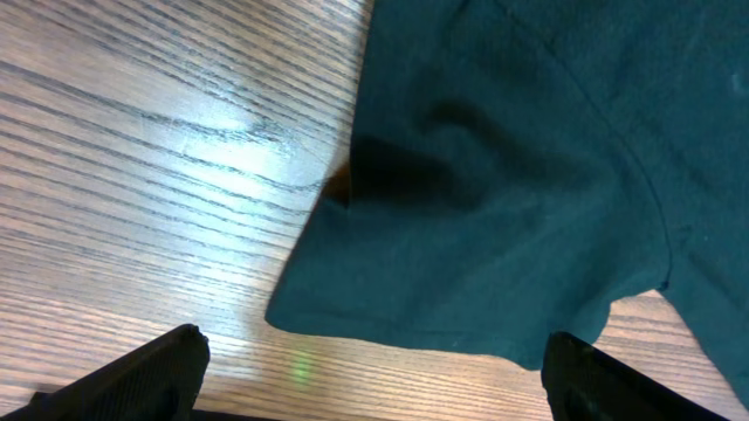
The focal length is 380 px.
how far do the fingers have to go forward to get to the black fabric at (547,200)
No need to be exact. Answer: 6 cm.
Compute the lateral displacement of the black fabric at (547,200) from the center of the fingertips. No need to be exact. Answer: Right: 7 cm.
In the robot's wrist image, does the tool tip move up or down to aim at the black fabric at (547,200)? Answer: Up.
